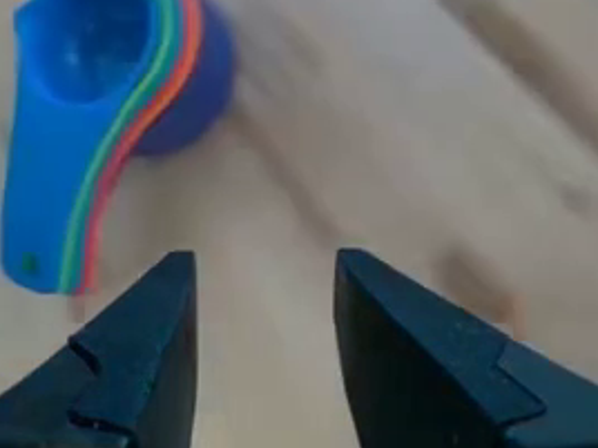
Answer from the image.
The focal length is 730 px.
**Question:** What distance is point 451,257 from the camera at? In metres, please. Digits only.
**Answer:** 0.289

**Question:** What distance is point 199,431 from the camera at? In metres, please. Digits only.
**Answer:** 0.312

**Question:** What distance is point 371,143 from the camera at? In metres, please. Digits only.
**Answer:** 0.301

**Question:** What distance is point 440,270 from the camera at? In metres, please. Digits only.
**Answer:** 0.290

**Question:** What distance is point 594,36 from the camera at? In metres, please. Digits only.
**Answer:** 0.281

